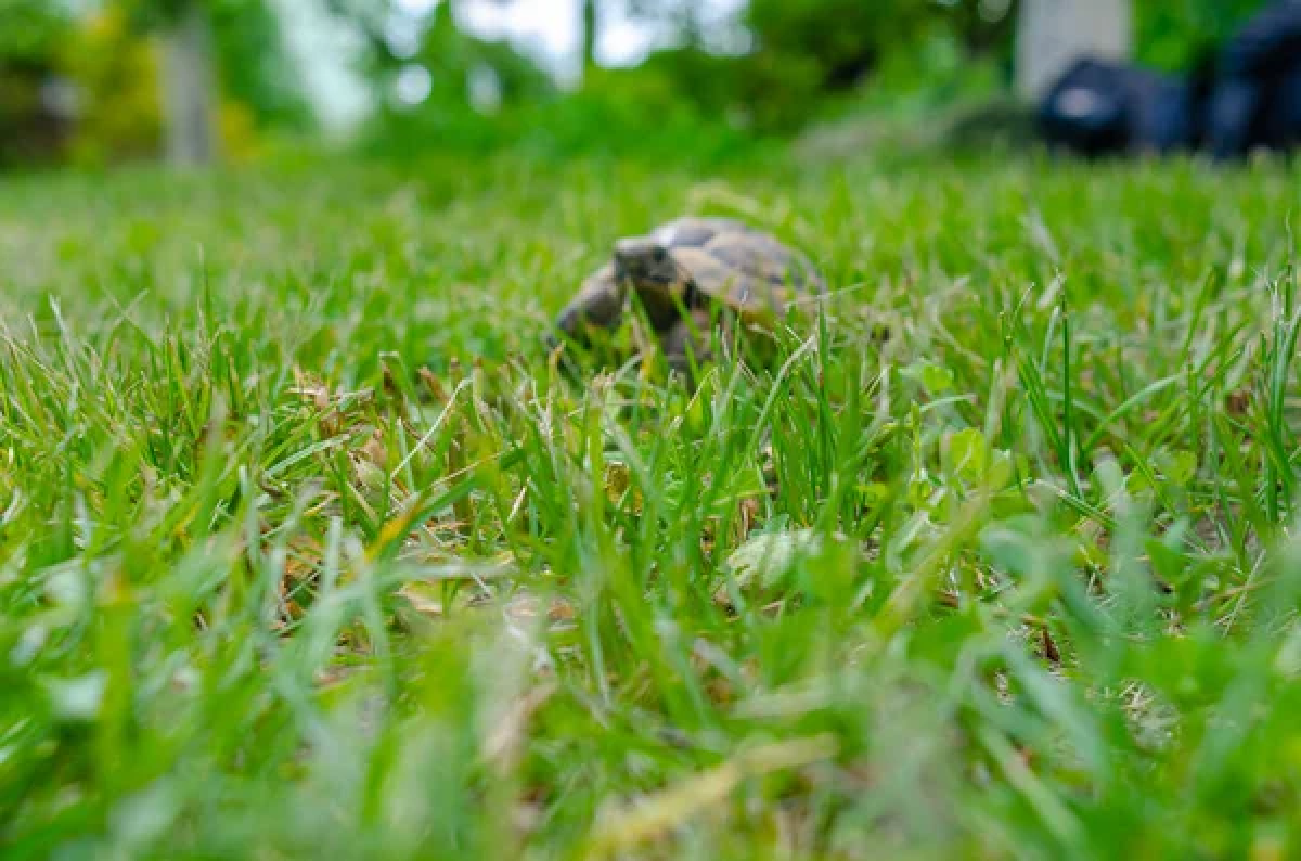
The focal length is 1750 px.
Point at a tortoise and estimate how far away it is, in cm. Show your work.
Pixel: (692, 285)
Endpoints: (560, 313), (812, 265)
Size in pixels = √((812 − 560)² + (313 − 265)²) = 257 px
Physical size ≈ 14.0 cm
Depth = focal length × physical size / size in pixels = 1750 × 14.0 / 257 = 95.3 cm
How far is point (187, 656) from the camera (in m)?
0.621
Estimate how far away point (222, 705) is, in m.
0.584
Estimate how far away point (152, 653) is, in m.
0.620
